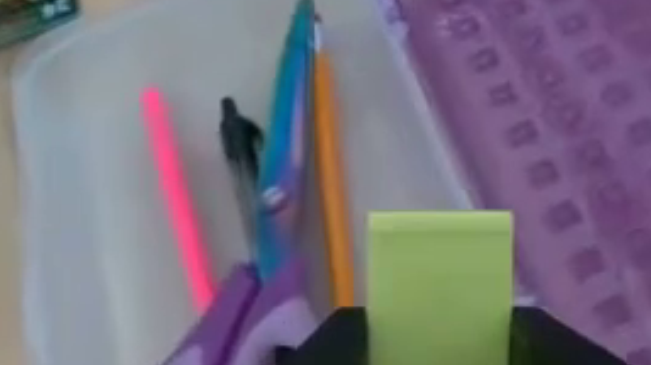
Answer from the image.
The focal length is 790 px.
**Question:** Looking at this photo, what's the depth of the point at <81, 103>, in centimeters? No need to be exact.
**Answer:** 31

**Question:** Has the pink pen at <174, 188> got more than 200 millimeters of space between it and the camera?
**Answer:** Yes.

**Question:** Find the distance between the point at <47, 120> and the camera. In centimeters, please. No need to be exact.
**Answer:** 29

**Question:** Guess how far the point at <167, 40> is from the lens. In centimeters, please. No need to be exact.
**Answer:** 30

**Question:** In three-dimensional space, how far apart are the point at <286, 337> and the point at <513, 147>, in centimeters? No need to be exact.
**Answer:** 10

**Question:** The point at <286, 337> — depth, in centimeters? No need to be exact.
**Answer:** 23

